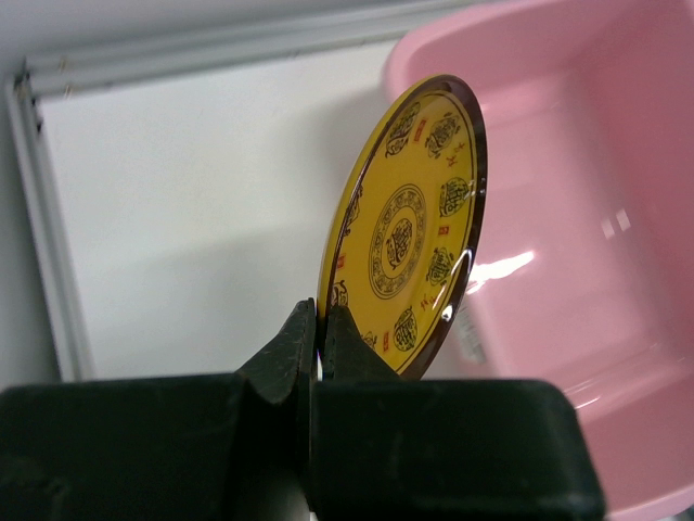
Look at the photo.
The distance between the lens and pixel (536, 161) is 48.8 centimetres.
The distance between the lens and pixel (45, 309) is 41.4 centimetres.
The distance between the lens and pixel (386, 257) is 18.4 centimetres.
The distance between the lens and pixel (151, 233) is 42.3 centimetres.
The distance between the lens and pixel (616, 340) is 47.2 centimetres.
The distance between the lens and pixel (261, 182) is 44.6 centimetres.
